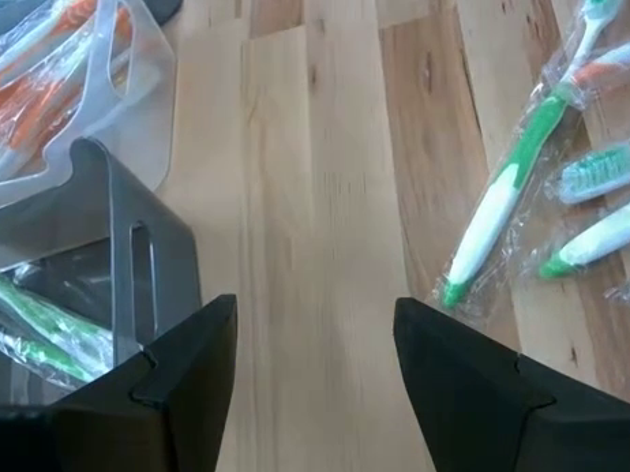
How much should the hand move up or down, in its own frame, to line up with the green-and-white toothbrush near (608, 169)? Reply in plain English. About 0.9 inches up.
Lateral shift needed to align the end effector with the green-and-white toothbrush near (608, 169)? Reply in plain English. For the green-and-white toothbrush near (608, 169): 4.9 inches to the right.
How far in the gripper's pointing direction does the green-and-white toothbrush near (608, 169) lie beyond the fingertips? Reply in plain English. Roughly 3.4 inches.
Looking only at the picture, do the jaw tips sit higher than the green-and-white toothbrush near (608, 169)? No.
